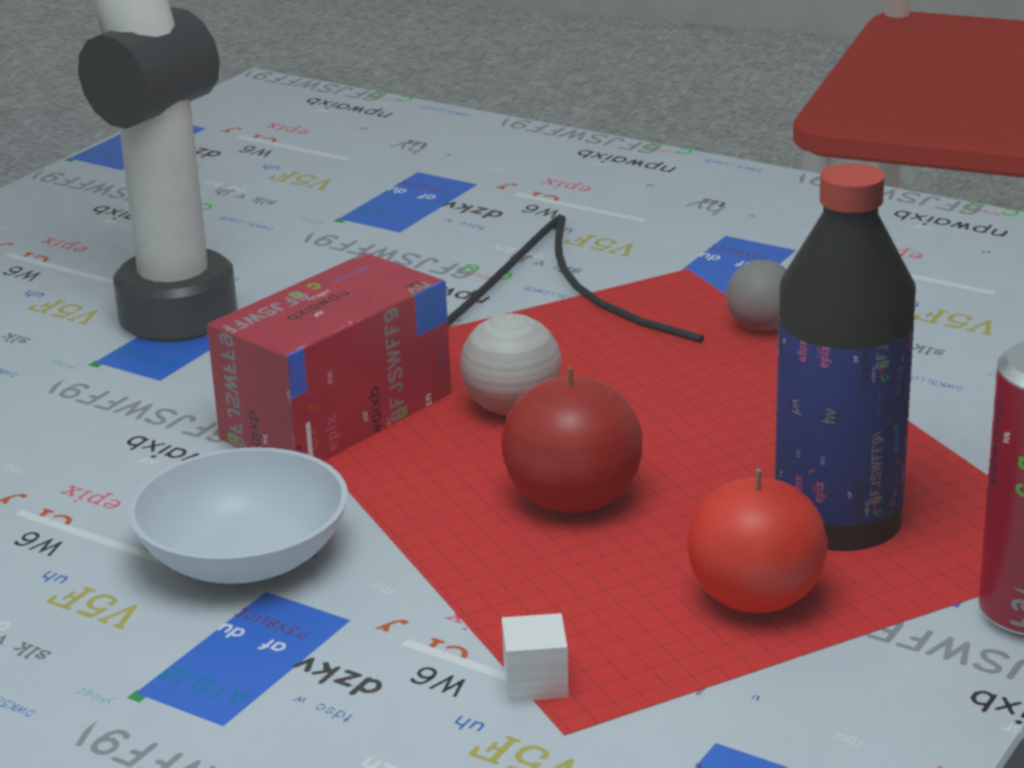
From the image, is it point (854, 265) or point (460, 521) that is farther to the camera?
point (460, 521)

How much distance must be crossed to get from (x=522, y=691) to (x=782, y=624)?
5.30 inches

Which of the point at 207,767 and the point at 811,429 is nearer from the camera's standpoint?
the point at 207,767

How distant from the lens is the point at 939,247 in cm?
138.9

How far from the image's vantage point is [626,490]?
3.686 feet

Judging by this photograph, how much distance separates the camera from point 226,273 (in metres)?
1.31

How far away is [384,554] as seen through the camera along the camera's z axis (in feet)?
3.53

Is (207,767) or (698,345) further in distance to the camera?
(698,345)

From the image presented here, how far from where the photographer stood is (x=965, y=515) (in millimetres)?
1090

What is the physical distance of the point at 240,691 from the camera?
0.97m

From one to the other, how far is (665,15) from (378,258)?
2.86 meters

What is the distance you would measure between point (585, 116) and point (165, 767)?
2711 millimetres

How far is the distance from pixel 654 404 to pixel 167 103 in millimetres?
332

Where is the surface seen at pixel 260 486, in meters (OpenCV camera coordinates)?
(-0.131, 0.053, 1.111)

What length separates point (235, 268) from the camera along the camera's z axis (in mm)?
1397

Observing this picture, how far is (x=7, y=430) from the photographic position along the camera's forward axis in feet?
3.96

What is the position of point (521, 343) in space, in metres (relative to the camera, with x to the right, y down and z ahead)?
(0.005, -0.022, 1.170)

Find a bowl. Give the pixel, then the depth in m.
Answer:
(239,513), 1.105 m
